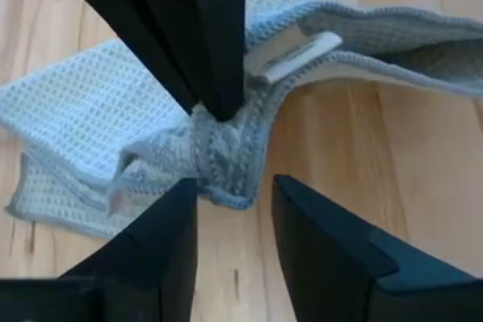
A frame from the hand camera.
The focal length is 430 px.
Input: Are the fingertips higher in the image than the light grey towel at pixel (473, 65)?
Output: No.
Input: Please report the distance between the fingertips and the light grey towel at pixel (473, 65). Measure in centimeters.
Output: About 12.9 cm.
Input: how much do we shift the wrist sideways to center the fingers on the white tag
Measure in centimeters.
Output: Just about 2.8 cm right.
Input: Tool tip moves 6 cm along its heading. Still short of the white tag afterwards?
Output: no
